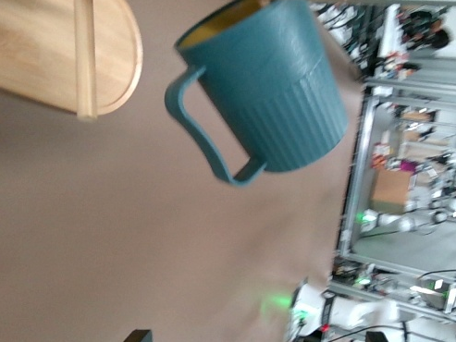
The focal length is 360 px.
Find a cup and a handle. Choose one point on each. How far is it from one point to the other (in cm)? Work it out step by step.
Cup: pixel (256, 58), depth ≈ 18.9 cm
Handle: pixel (252, 169), depth ≈ 23.2 cm
Gap in the image plane ≈ 5.5 cm
Depth gap = 23.2 − 18.9 = 4.3 cm
Total distance = √(gap in the image plane² + depth gap²) = √(5.5² + 4.3²) = 7.0 cm
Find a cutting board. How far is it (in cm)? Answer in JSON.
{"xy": [28, 26], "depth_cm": 30.1}
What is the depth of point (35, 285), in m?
0.361
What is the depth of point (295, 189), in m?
1.157
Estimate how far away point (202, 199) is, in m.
0.629
